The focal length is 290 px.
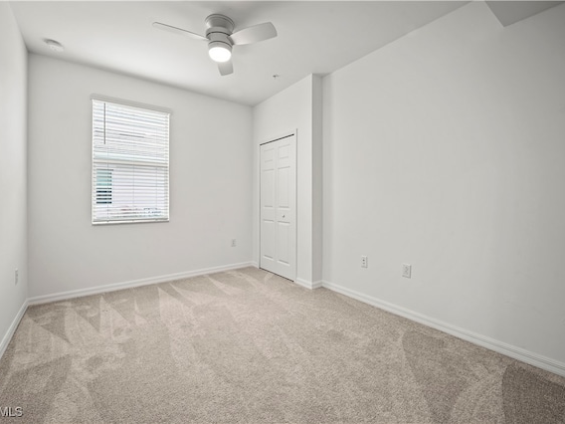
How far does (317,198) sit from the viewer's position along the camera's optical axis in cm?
365

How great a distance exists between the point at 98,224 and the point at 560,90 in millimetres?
4317

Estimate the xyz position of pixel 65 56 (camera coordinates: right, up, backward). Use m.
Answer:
(-2.31, 1.66, -3.01)

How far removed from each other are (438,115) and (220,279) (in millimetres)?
3148

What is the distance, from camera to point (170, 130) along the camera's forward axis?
153 inches

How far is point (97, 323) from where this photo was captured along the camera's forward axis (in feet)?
8.30

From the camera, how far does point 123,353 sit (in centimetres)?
206

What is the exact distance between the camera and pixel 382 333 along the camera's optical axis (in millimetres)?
2433

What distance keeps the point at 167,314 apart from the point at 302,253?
174 centimetres

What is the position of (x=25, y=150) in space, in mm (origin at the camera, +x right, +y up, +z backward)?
(-2573, 612, -2818)

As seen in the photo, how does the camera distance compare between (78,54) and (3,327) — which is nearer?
(3,327)

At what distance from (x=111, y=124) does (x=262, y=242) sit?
8.44ft

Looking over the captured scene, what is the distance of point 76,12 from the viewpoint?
232cm

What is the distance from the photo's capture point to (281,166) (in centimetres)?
413

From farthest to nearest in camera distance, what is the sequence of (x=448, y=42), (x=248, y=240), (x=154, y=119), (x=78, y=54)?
(x=248, y=240), (x=154, y=119), (x=78, y=54), (x=448, y=42)

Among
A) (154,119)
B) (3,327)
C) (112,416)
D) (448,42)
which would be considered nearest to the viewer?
(112,416)

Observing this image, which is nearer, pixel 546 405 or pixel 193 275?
pixel 546 405

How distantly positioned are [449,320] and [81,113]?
428 centimetres

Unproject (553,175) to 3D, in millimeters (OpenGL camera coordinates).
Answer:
(1777, 239, -1977)

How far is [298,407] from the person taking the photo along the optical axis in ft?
5.12

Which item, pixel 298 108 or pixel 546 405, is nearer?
pixel 546 405

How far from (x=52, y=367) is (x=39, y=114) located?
258 centimetres

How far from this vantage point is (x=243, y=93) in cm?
413
